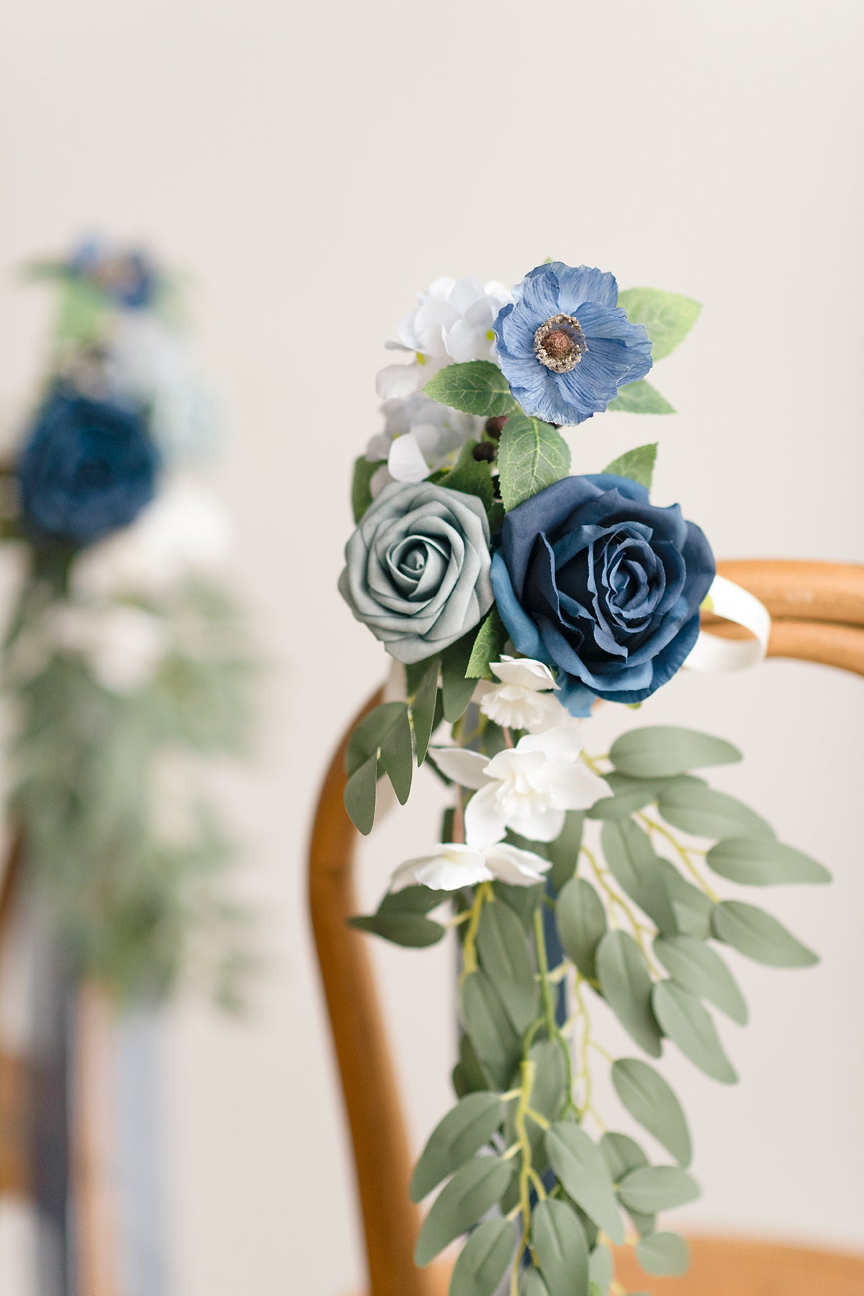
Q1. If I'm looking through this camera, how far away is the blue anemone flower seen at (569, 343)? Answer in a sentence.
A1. The depth is 57.6 cm.

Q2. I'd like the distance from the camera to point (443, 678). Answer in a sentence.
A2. I'd say 59.6 cm.

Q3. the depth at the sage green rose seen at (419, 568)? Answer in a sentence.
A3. The depth is 58.3 cm.

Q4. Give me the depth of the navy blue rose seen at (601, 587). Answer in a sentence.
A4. The depth is 56.5 cm.

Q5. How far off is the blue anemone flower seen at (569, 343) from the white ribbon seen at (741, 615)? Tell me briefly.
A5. Around 13.4 cm, point to point.

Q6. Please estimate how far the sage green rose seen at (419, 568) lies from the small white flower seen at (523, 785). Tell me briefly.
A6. 9.4 cm

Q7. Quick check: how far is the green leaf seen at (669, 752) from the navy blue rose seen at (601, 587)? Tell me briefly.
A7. Somewhere around 10.6 cm.

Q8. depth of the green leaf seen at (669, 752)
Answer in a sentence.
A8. The camera is 63.8 cm from the green leaf seen at (669, 752).

